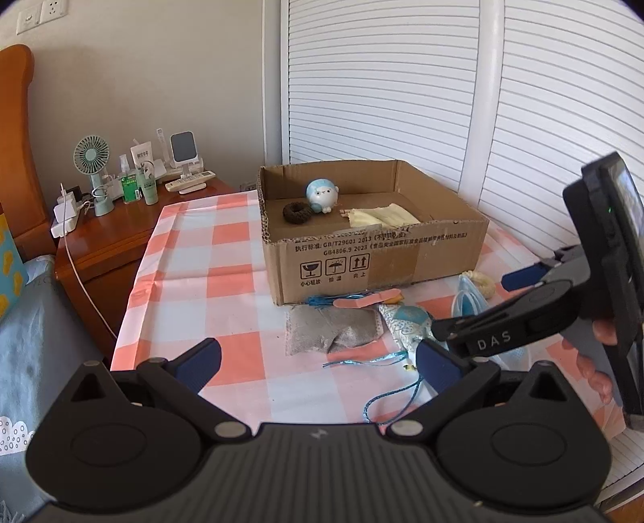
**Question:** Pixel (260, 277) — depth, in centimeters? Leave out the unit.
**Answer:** 34.4

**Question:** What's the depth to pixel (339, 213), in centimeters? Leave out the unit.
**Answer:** 44.5

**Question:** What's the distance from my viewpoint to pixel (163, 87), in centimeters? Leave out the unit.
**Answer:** 71.7

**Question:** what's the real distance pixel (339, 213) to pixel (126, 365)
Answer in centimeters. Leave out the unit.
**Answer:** 34.8

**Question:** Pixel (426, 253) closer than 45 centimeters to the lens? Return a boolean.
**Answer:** True

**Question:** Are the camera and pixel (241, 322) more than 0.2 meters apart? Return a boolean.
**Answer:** True

